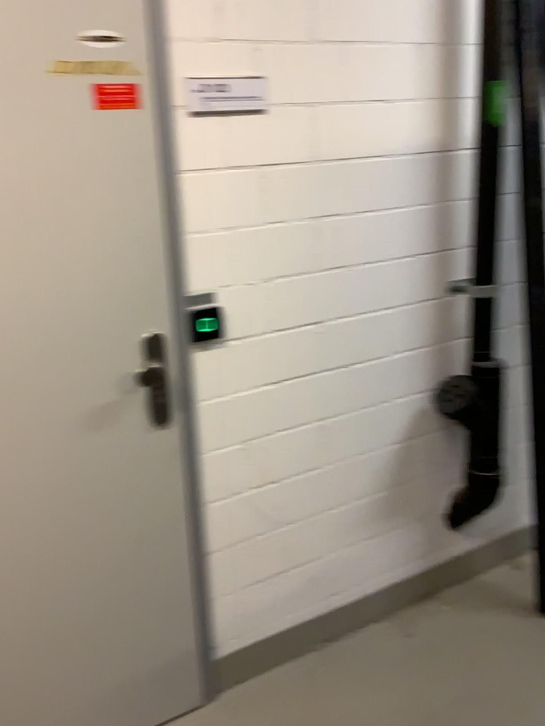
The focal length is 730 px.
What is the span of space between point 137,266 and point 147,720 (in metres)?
1.25

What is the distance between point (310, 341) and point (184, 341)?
0.39 metres

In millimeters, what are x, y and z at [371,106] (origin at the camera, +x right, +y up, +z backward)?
(270, 698, -1954)

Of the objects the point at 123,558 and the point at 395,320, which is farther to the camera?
the point at 395,320

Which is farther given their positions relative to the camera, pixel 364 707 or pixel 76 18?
pixel 364 707

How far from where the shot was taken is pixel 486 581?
2604 mm

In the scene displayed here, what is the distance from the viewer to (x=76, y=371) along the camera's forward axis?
168 centimetres

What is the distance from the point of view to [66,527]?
1.76 m

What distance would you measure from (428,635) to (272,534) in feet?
2.18

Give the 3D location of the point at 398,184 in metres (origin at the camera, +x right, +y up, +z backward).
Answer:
(0.36, 0.51, -2.06)

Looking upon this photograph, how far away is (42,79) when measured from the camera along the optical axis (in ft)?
4.89

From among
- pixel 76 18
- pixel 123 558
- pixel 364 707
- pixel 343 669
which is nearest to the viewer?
pixel 76 18

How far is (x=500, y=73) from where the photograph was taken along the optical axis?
6.87 ft

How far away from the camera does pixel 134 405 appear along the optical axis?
178 cm

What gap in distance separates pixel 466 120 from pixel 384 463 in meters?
1.06

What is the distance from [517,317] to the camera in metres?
2.24

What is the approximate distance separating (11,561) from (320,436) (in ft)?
2.94

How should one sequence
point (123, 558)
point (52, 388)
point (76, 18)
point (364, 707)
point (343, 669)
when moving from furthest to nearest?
1. point (343, 669)
2. point (364, 707)
3. point (123, 558)
4. point (52, 388)
5. point (76, 18)

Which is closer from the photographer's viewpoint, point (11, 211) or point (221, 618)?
point (11, 211)

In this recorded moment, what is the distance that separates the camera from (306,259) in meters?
1.96

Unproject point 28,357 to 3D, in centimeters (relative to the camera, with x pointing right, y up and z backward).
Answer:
(-55, 1, -162)

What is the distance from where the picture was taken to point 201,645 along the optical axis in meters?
2.07

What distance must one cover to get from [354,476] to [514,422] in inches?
22.2
